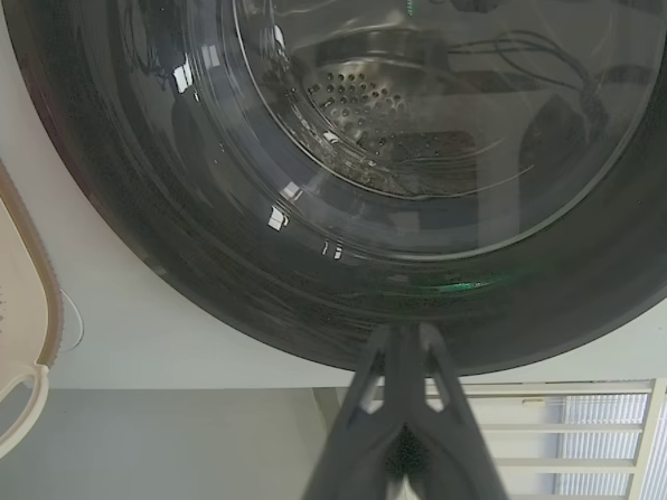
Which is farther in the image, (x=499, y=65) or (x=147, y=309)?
(x=147, y=309)

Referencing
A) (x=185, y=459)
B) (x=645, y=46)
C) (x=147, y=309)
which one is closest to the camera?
(x=645, y=46)

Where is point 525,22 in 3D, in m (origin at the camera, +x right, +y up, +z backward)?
(0.128, 0.151, -0.355)

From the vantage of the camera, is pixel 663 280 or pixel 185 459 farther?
pixel 185 459

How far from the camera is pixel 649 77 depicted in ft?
1.090

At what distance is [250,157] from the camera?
437mm

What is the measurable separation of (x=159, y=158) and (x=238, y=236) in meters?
0.077

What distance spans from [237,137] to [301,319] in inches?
5.87

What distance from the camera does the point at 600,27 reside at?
1.101 ft

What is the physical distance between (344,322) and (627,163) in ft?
0.791

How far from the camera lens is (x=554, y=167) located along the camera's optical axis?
1.248ft

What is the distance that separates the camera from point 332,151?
17.15 inches

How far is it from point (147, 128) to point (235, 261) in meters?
0.111

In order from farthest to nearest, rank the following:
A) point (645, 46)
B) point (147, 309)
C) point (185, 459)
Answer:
point (185, 459) → point (147, 309) → point (645, 46)

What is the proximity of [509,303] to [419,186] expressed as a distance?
0.116 m

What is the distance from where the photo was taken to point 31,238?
1.618ft

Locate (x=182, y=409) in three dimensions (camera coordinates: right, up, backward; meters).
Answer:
(-0.264, -0.289, -0.994)

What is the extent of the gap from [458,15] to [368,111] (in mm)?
92

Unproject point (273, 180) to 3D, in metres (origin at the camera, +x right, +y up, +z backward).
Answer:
(-0.044, 0.054, -0.445)

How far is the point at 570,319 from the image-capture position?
39.2cm

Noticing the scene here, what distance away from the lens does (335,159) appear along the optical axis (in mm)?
437

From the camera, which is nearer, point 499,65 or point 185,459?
point 499,65

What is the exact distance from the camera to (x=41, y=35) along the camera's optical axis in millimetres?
364
